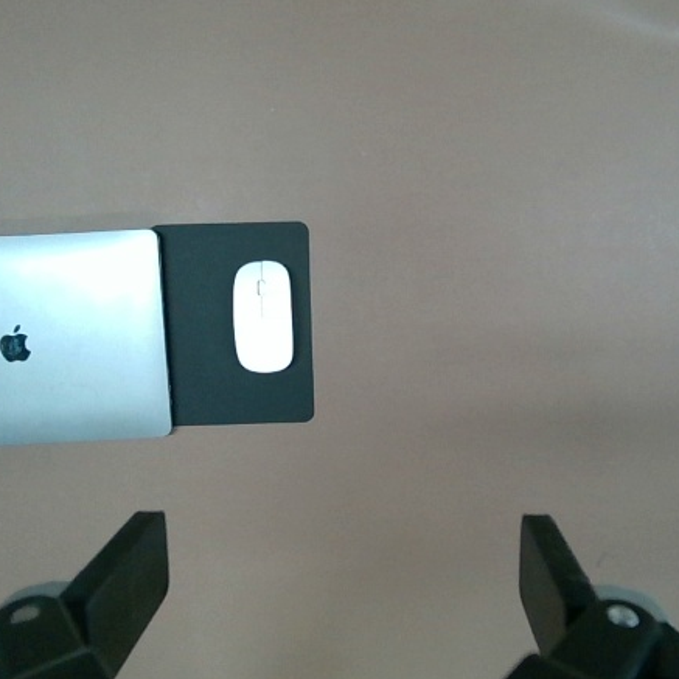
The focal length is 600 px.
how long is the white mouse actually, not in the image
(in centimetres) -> 11.3 cm.
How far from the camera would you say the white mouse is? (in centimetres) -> 61.7 cm.
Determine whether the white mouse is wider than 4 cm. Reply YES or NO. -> YES.
